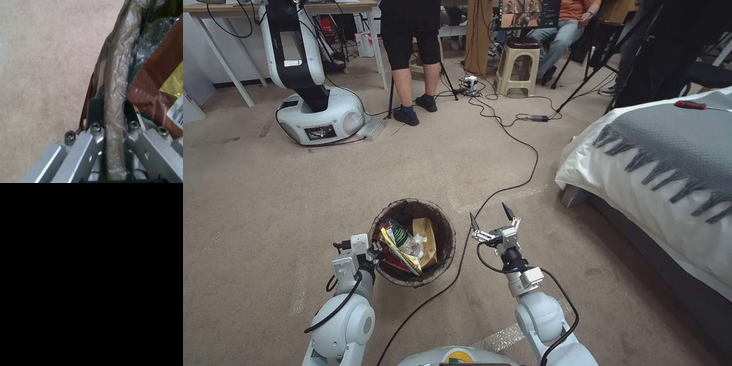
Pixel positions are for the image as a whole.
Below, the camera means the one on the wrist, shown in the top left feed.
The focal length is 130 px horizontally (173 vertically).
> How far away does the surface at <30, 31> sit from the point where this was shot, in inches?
Its depth is about 24.9 in.
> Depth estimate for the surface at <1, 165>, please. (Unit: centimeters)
Roughly 37.9 cm.
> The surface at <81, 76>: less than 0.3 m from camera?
No.
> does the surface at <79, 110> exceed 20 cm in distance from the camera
Yes.
